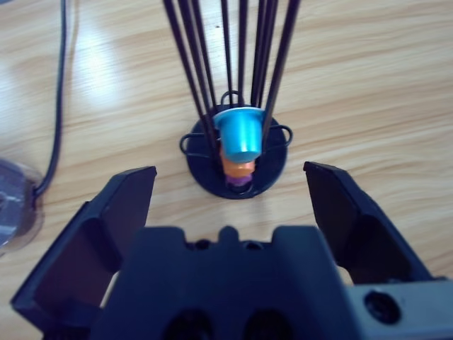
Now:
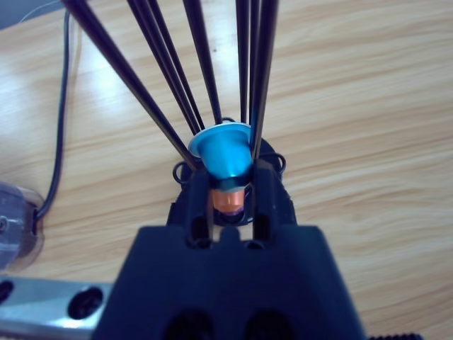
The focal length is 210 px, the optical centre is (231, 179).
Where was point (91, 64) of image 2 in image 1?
[89, 40]
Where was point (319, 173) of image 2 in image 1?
[323, 148]
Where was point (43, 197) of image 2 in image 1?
[42, 174]
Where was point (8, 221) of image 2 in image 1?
[6, 198]
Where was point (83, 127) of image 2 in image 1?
[82, 103]
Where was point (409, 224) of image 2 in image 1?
[410, 195]
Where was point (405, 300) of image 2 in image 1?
hidden
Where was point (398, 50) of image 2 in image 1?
[397, 30]
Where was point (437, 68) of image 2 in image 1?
[434, 48]
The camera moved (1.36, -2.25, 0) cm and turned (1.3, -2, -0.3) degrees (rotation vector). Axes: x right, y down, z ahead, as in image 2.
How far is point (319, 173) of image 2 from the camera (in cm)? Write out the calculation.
Match in image 1: (323, 148)
Lens distortion: small
With the camera's turn undone = (323, 148) rotated by (-1.3, 2, 0.3) degrees = (332, 153)
Disparity in y = 153 - 173 = -20 px
Pixels from centre = 153 - 179 = -26 px
Depth = (focal length * move down - pixels from centre * move ahead) / disparity = (210 * (-2.25) - (-26) * 0) / (-20) = (-472.5 - 0) / (-20) = -472.5 / (-20) = 23.6 cm
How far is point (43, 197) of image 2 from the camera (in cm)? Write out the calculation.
Match in image 1: (42, 174)
Lens distortion: small
With the camera's turn undone = (42, 174) rotated by (-1.3, 2, 0.3) degrees = (55, 178)
Disparity in y = 178 - 197 = -19 px
Pixels from centre = 178 - 179 = -1 px
Depth = (focal length * move down - pixels from centre * move ahead) / disparity = (210 * (-2.25) - (-1) * 0) / (-19) = (-472.5 - 0) / (-19) = -472.5 / (-19) = 24.9 cm
